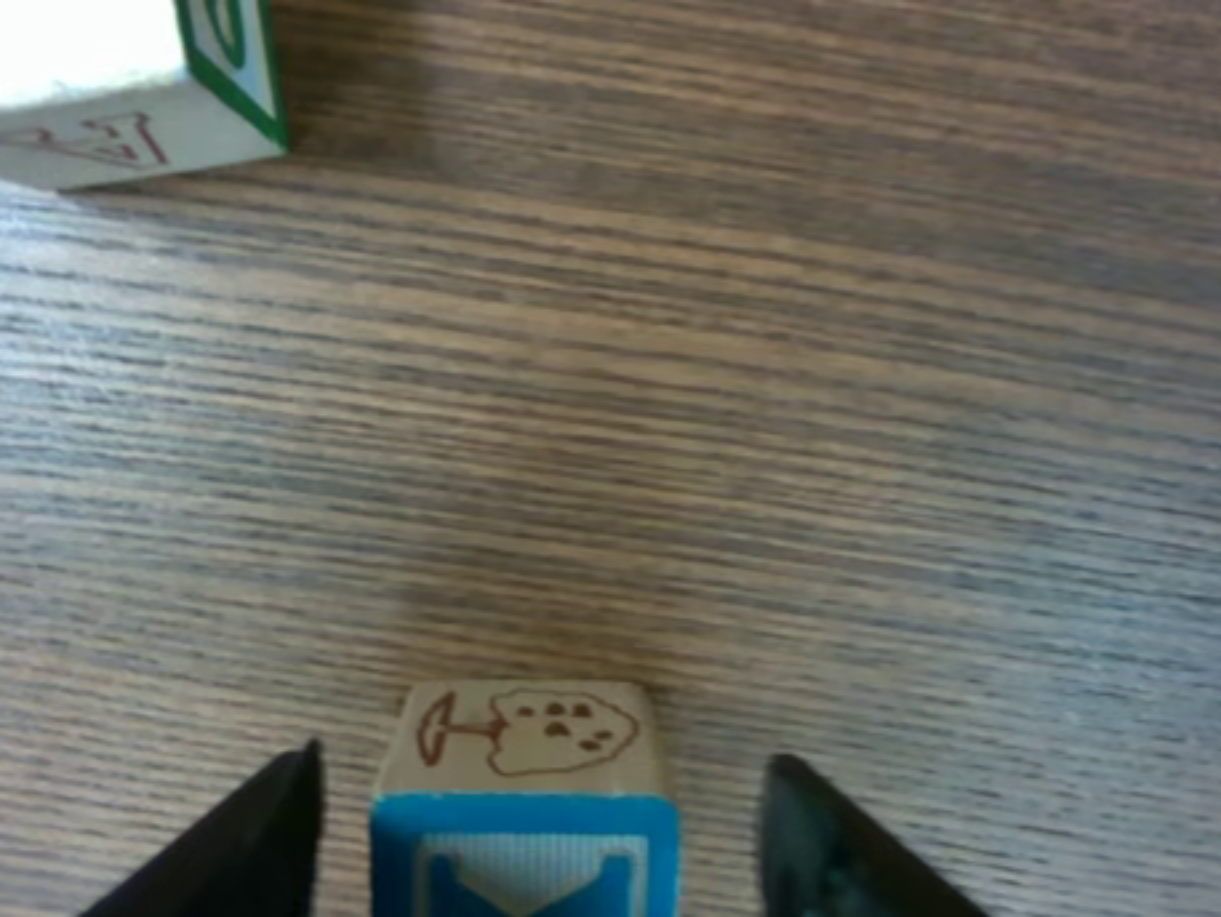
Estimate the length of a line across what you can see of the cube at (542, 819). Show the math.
Real span ≈ 2.8 cm
Edge pixels: (371, 819), (675, 819)
Apparent span = 675 − 371 = 304 px
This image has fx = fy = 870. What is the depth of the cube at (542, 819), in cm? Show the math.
Depth = focal length × real span / apparent span = 870 × 2.8 / 304 = 8.0 cm
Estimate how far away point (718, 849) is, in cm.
11.5
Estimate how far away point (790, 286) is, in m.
0.106
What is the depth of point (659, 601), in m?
0.111
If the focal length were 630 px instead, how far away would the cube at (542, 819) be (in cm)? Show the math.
Depth = focal length × real span / apparent span = 630 × 2.8 / 304 = 5.8 cm
